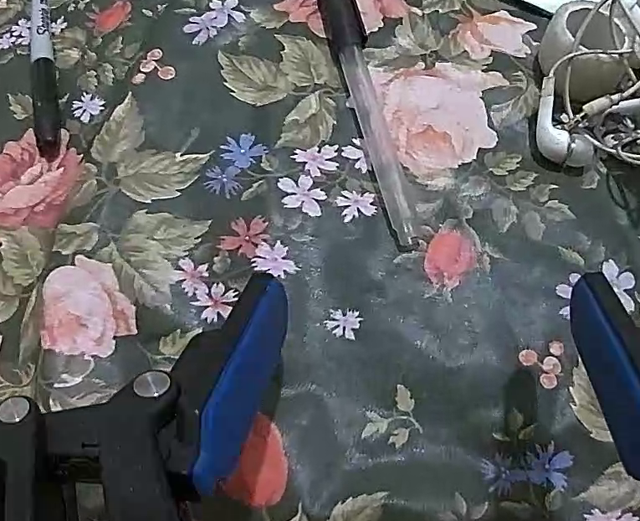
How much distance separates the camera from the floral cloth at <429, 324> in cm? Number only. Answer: 14.8
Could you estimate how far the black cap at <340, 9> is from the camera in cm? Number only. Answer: 18.8
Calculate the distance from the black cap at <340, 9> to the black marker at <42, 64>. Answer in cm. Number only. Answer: 13.5
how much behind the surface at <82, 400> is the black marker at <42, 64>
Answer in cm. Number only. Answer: 5.0
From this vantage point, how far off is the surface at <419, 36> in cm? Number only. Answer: 18.8
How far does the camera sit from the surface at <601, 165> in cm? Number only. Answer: 16.2
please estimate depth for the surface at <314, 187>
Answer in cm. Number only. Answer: 16.6
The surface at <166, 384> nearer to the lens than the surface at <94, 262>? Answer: Yes
